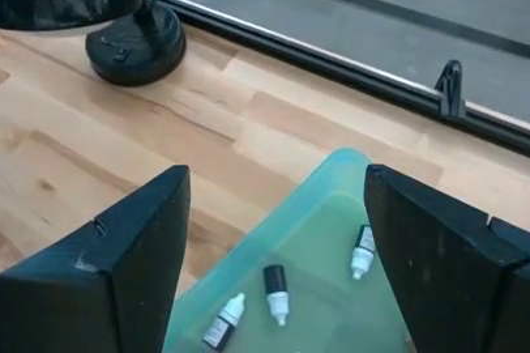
From the fingertips, the distance to the teal tray at [316, 225] comes to 12.8 in.
